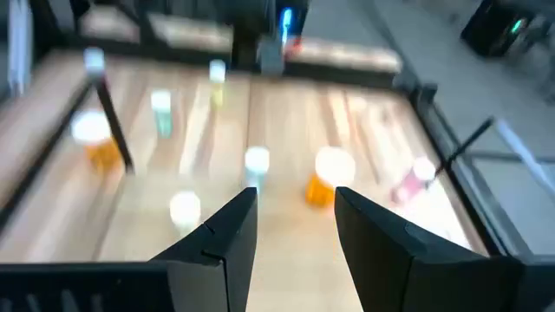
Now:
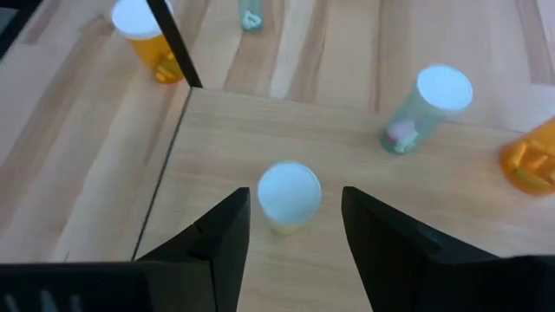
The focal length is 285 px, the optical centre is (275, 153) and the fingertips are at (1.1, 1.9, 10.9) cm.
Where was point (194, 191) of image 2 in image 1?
[132, 231]
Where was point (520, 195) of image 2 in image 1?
[314, 211]
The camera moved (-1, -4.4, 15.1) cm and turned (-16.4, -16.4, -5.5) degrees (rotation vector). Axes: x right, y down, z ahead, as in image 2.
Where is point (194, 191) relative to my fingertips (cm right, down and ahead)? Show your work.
Same point in image 1: (132, 231)
Lens distortion: small
Corrected for the turn = (132, 231) rotated by (16.4, 16.4, 5.5) degrees = (224, 135)
Disparity in y = 135 - 191 = -56 px
Pixels from centre = 135 - 153 = -18 px
Depth = (focal length * move down - pixels from centre * move ahead) / disparity = (285 * (-4.4) - (-18) * 15.1) / (-56) = (-1254 - (-271.8)) / (-56) = -982.2 / (-56) = 17.5 cm
Right of the camera = (x - centre x) * depth / focal length = (194 - 275) * 17.5 / 285 = -5.0 cm
Down from the camera = (y - centre y) * depth / focal length = (191 - 153) * 17.5 / 285 = 2.3 cm
Offset = (right, down, depth) - fingertips = (-5.0, 2.3, 17.5) - (1.1, 1.9, 10.9) = (-6.1, 0.4, 6.6) cm
Would the fingertips close on that exact spot? no
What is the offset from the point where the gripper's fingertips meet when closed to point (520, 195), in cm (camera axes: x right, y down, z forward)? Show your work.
Same point in image 1: (314, 211)
Lens distortion: small
Corrected for the turn = (314, 211) rotated by (16.4, 16.4, 5.5) degrees = (399, 137)
Disparity in x = 399 - 520 = -121 px
Pixels from centre = 399 - 275 = 124 px
Depth = (focal length * move right - pixels from centre * move ahead) / disparity = (285 * (-1) - 124 * 15.1) / (-121) = (-285 - 1872.4) / (-121) = -2157.4 / (-121) = 17.8 cm
Right of the camera ~ 15.6 cm
Down from the camera ~ 2.7 cm
Offset = (right, down, depth) - fingertips = (15.6, 2.7, 17.8) - (1.1, 1.9, 10.9) = (14.5, 0.8, 6.9) cm
Would the fingertips close on that exact spot? no
